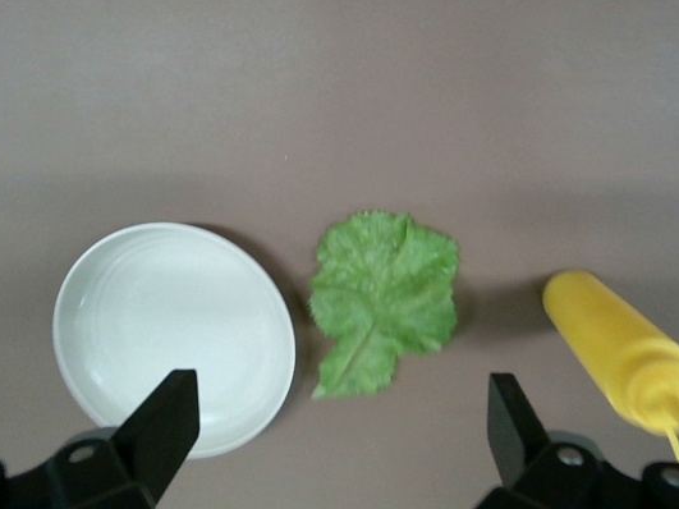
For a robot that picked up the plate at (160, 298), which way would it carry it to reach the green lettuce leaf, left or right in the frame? right
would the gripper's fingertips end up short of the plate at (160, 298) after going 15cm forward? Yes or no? yes
